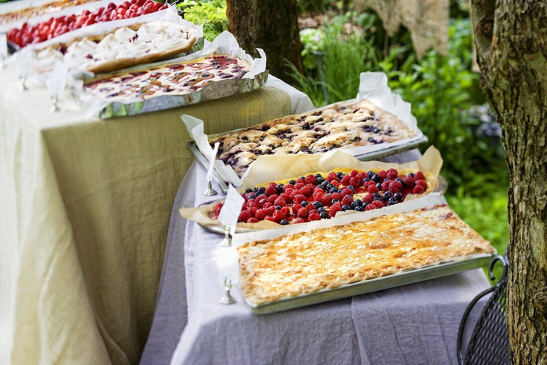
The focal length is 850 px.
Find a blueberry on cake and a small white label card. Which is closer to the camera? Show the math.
Blueberry on cake: pixel (313, 134), depth ≈ 165.0 cm
Small white label card: pixel (231, 208), depth ≈ 127.8 cm
Compare the depths: 127.8 < 165.0
Closer: small white label card
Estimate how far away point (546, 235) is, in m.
1.105
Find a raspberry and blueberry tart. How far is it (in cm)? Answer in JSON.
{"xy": [329, 195], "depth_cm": 143.7}
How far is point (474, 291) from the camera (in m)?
1.280
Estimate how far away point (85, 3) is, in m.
2.009
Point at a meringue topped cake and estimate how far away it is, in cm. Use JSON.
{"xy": [169, 79], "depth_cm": 160.5}
